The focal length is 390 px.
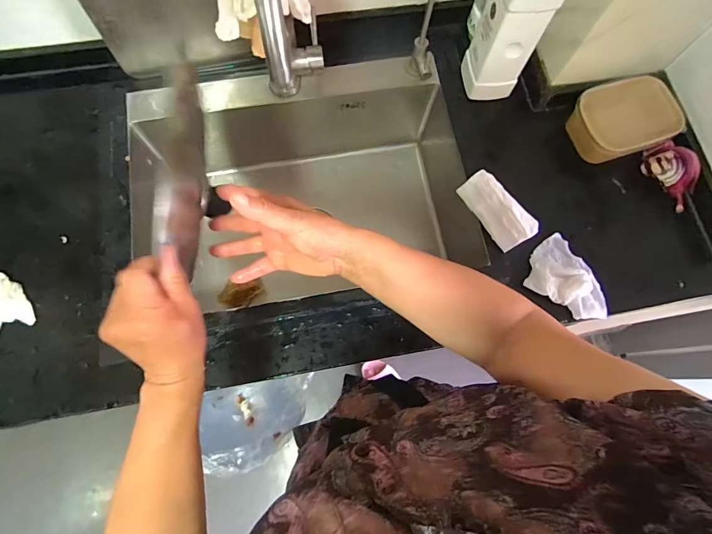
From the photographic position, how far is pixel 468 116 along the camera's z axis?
672 mm

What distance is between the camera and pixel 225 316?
0.577 m

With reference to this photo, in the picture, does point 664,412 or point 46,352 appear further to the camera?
point 46,352

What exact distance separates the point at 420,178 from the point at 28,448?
61.57 inches

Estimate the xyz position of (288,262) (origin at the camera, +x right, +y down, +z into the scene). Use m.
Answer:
(-0.067, -0.004, 0.385)

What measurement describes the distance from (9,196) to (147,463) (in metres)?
0.563

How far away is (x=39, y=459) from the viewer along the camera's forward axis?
52.56 inches

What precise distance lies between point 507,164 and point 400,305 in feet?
1.308

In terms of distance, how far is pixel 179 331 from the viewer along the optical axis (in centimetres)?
31.3

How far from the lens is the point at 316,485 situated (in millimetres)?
295

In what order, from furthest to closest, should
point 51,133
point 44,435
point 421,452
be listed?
point 44,435 → point 51,133 → point 421,452

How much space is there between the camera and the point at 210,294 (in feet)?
2.327

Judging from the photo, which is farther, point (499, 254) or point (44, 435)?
point (44, 435)

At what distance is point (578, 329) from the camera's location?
1043 millimetres

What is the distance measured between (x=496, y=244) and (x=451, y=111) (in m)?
0.250

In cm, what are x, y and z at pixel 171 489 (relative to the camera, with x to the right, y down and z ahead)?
(-14.8, 17.8, 31.0)

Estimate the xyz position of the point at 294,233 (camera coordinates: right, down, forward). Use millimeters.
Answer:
(-52, -29, 329)

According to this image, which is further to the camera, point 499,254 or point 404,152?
point 404,152

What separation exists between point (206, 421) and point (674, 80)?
3.166 feet

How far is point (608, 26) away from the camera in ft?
1.788

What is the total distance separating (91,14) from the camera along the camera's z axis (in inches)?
21.99

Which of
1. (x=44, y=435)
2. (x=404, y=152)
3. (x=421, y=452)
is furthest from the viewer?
(x=44, y=435)

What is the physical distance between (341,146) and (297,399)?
1.952 feet
